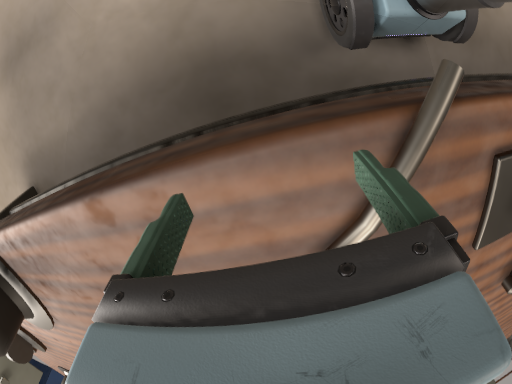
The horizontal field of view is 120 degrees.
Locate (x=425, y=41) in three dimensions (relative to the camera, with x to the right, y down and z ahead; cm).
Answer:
(78.3, -69.5, 78.5)

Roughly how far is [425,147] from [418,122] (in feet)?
0.07

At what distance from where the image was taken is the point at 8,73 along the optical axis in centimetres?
81.6

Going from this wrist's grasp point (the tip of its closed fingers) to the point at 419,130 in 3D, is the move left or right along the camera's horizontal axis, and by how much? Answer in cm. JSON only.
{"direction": "right", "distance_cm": 12.8}

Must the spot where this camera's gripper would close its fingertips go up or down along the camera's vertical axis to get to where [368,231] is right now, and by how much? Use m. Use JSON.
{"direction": "down", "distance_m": 0.041}

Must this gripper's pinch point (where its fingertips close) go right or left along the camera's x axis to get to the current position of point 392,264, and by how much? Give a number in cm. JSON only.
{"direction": "right", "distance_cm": 2.6}

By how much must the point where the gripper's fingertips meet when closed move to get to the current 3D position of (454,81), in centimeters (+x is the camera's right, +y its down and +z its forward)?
(15.4, -8.6, -1.4)

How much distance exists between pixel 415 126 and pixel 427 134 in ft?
0.04

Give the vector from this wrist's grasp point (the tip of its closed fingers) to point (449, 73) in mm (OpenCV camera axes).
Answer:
(150, -93, -14)

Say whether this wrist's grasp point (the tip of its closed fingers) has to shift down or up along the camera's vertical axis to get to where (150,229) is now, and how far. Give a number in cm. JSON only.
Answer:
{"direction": "down", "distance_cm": 2.5}

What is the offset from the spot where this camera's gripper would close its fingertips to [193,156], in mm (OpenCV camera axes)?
(-63, -28, 58)

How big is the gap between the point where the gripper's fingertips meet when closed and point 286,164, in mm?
59

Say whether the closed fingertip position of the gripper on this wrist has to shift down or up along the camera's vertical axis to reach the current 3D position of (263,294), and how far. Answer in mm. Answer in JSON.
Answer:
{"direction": "down", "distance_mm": 29}

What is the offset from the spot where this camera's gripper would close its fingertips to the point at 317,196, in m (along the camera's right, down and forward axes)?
(0.049, 0.008, 0.068)

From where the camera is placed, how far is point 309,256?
0.209ft

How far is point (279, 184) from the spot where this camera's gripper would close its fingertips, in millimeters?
64

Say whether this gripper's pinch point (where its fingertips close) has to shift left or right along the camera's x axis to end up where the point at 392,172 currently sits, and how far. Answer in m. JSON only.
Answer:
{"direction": "right", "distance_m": 0.059}

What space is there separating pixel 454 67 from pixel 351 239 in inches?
7.27

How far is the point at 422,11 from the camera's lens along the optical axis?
17.87 inches

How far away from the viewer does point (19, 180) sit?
3.899 ft
